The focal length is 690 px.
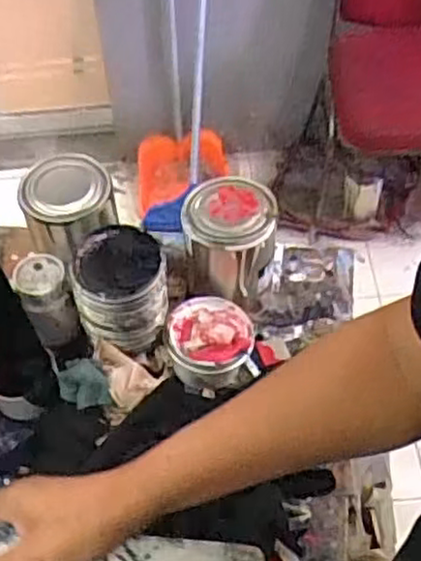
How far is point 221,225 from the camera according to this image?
2.651 ft

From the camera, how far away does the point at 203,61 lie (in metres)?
2.224

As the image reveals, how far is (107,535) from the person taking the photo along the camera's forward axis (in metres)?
0.454

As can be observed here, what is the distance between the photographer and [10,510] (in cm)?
47.2

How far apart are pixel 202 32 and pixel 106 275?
1.533 meters

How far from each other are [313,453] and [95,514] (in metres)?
0.156

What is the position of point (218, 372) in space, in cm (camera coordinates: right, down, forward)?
(0.9, 10.8, 79.4)

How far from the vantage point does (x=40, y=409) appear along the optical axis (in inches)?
30.89

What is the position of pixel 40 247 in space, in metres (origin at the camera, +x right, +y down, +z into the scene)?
(-0.239, -0.043, 0.987)

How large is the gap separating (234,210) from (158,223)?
1.374m

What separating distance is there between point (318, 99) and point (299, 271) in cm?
146.6

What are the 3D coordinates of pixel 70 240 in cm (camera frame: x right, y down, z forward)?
(-18.9, -5.0, 95.2)

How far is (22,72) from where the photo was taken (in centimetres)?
231.5

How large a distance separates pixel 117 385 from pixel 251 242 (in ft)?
0.725

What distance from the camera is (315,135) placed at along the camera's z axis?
2.368 metres

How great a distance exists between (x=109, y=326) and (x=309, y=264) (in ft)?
1.051

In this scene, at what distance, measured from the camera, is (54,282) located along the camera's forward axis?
798 mm

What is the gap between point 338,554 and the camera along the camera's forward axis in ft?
2.304
